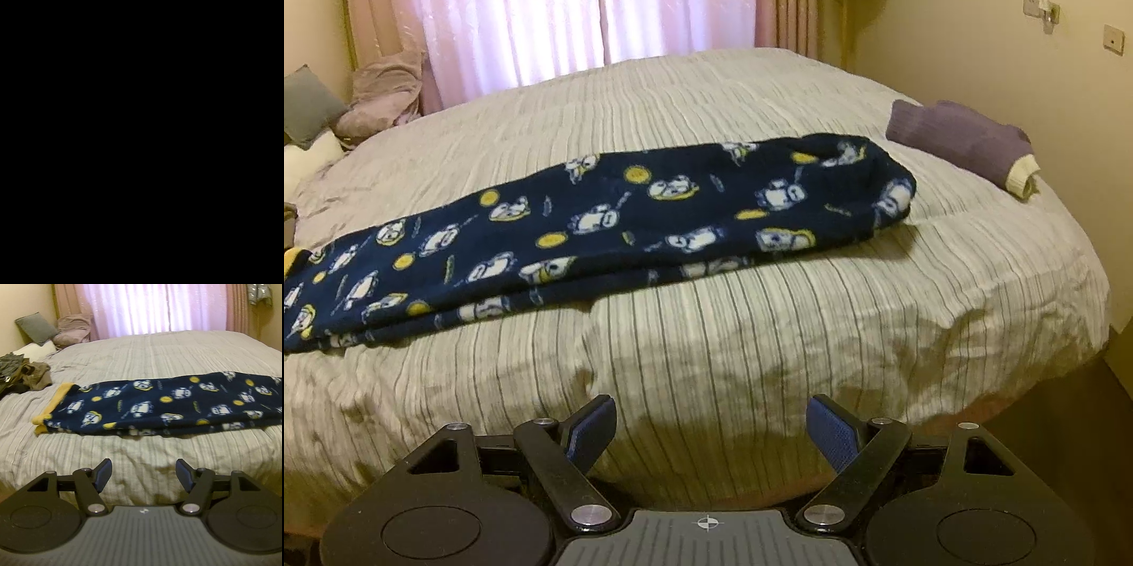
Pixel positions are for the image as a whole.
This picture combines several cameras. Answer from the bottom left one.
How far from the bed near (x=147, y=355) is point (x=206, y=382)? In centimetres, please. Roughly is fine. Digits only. 48
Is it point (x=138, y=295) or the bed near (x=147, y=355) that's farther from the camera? point (x=138, y=295)
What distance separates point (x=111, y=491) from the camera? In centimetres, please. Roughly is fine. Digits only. 26
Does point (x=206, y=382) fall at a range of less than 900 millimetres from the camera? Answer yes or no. Yes.
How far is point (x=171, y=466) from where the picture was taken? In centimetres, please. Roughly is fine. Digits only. 27
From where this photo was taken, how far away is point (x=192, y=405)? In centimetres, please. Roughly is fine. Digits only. 37
